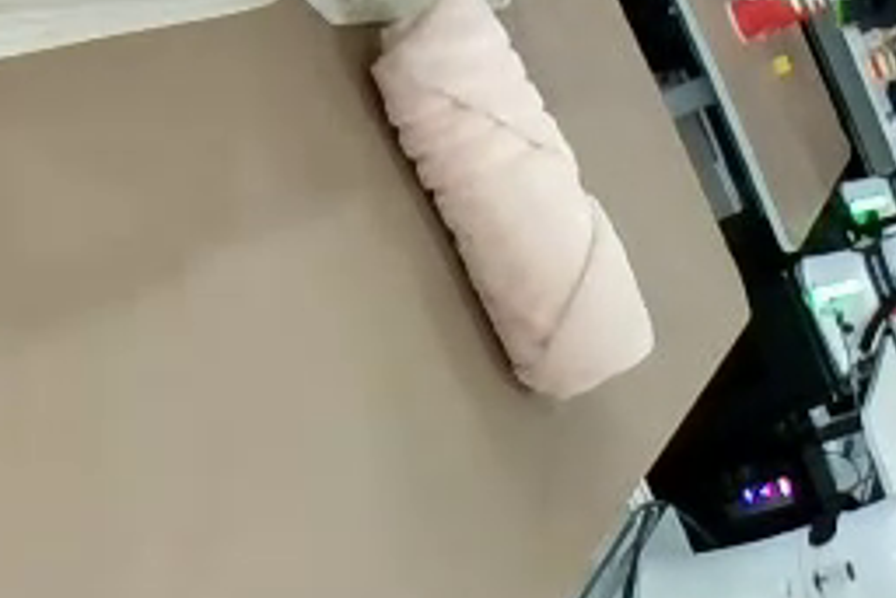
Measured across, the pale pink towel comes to 71 mm.
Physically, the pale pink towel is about 207 mm in length.
